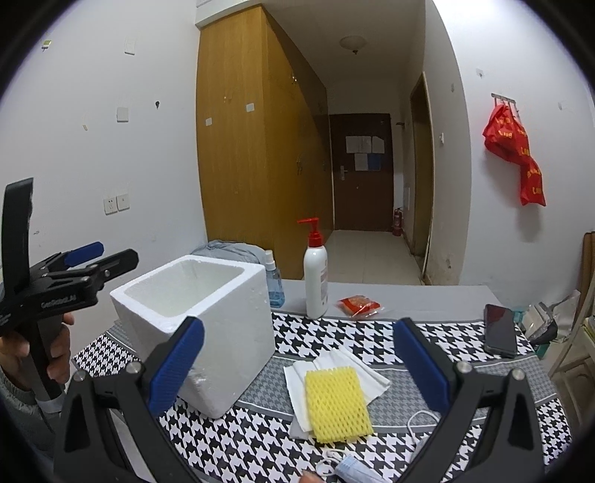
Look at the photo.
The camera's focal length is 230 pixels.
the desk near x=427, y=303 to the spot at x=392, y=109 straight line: 3.80 m
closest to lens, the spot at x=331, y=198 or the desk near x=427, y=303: The desk near x=427, y=303
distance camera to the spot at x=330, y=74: 2.65 m
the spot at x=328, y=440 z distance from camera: 0.19 m
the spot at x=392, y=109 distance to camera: 3.01 m
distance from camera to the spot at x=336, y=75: 2.68 m
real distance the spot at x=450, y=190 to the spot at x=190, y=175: 1.90 m
